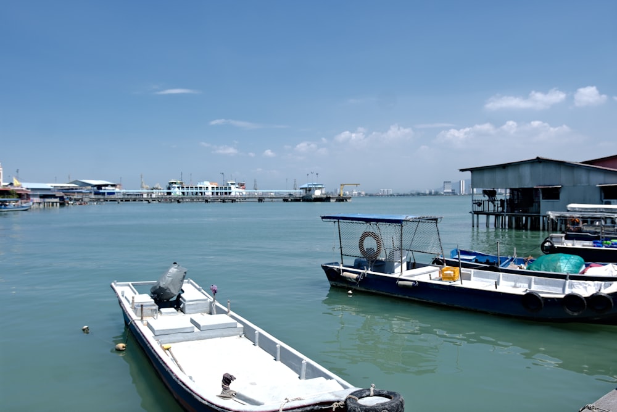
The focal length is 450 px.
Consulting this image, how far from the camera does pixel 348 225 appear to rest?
1892 centimetres

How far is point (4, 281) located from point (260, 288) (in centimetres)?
1263

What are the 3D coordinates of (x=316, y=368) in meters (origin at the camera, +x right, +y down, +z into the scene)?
(0.14, 2.86, 7.96)

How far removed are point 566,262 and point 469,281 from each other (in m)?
3.55

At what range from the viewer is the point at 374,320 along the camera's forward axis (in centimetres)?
1505

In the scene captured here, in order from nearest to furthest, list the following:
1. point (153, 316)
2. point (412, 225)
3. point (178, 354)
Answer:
point (178, 354) → point (153, 316) → point (412, 225)

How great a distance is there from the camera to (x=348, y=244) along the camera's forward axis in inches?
766

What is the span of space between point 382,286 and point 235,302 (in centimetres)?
567

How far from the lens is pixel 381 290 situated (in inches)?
688

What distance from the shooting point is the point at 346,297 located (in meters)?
18.0

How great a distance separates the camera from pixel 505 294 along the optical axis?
46.6 ft

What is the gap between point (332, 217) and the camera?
19.0 m

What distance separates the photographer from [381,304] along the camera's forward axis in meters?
16.8

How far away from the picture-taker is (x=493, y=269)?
57.7 feet

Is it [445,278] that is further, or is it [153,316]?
[445,278]

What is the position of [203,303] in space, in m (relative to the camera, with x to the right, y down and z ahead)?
(-2.96, 2.76, 12.79)

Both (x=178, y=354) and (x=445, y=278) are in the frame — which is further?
(x=445, y=278)

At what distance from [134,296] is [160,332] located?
10.1ft

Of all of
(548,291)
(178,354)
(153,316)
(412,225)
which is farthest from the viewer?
(412,225)

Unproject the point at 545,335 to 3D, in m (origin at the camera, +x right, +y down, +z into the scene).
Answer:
(6.80, 3.70, 12.96)

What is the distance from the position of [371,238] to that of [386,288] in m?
2.31

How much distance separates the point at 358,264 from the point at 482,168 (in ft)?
97.3

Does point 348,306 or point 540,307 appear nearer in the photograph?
point 540,307
